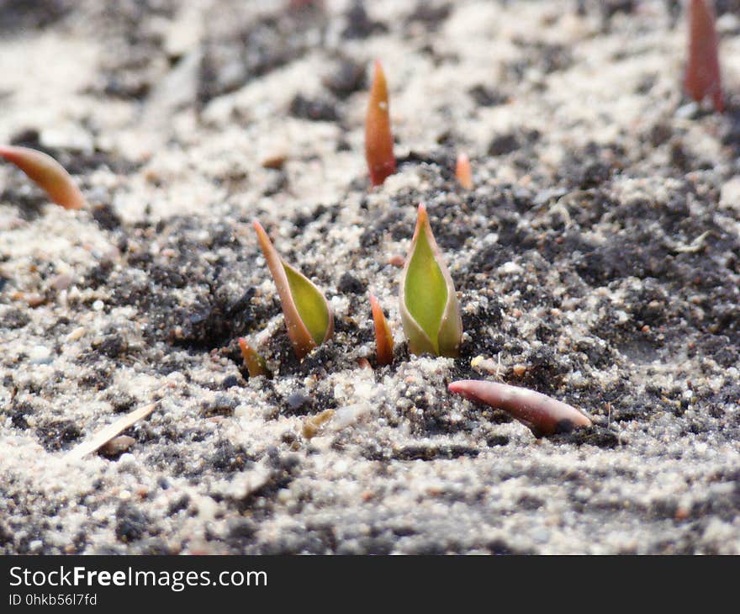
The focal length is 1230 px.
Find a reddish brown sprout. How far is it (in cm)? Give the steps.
Pixel: (525, 406)
Edge pixels: (452, 383), (590, 425)
Size in the image = √((590 - 452)² + (425 - 383)²) = 144 px
True size ≈ 3.2 cm
Depth = focal length · true size / size in the image = 1230 · 3.2 / 144 = 27.3 cm
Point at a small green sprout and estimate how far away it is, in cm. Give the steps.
Pixel: (428, 297)
Edge pixels: (420, 204), (436, 354)
Size in the image = √((436 - 420)² + (354 - 204)²) = 151 px
True size ≈ 3.5 cm
Depth = focal length · true size / size in the image = 1230 · 3.5 / 151 = 28.5 cm
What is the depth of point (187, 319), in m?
0.314
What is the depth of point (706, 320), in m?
0.308
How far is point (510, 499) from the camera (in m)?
0.257
